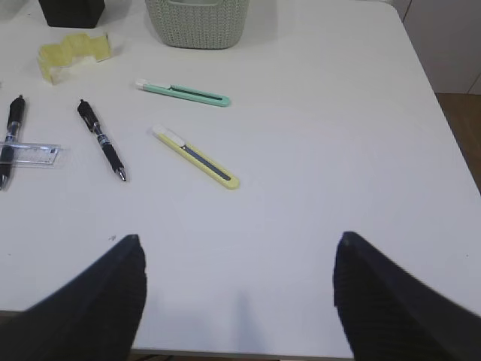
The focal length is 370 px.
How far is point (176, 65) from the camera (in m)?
0.536
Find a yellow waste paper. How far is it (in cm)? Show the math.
Position in the image: (54, 56)
Opposite edges: (40, 67), (107, 40)
Size in the image = sqrt((107 - 40)**2 + (67 - 40)**2) = 72 px
Physical size ~ 9.6 cm
Depth = focal length * physical size / size in the image = 370 * 9.6 / 72 = 49.3 cm
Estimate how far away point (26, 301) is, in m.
0.321
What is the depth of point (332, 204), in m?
0.395
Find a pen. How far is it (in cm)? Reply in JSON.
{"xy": [86, 112], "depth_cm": 45.5}
